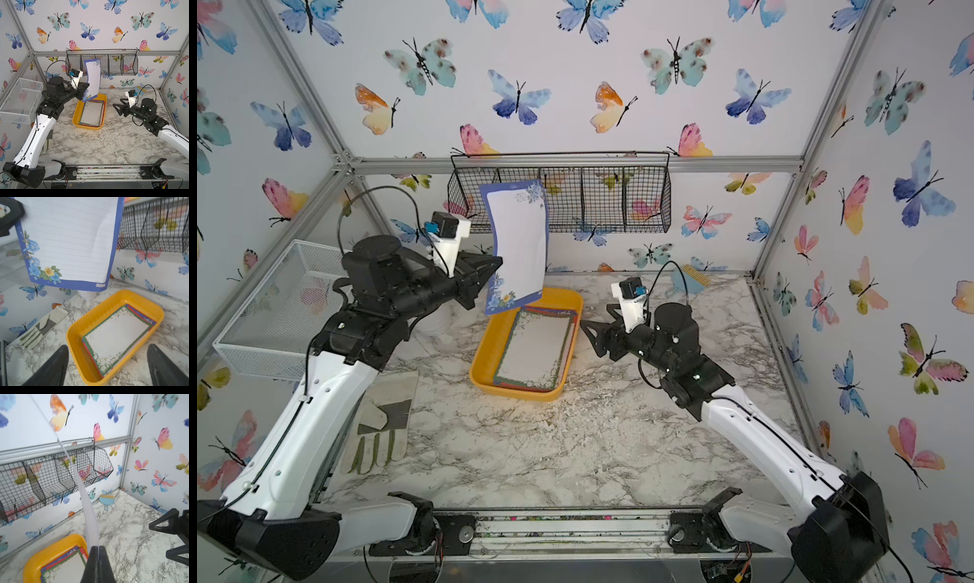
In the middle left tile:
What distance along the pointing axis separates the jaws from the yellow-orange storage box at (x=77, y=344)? about 0.238 metres
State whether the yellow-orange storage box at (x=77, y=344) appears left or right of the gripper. left
